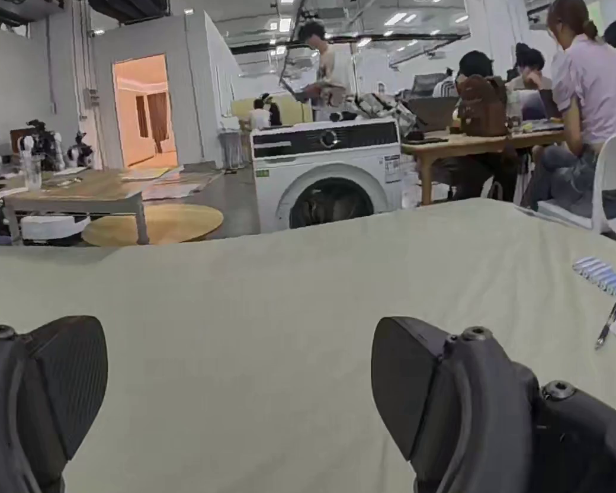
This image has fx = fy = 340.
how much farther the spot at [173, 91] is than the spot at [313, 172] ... 157.2 inches.
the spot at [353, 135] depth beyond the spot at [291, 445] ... 35.2 inches.
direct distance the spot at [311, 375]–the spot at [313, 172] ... 36.8 inches.
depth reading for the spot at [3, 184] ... 40.1 inches.
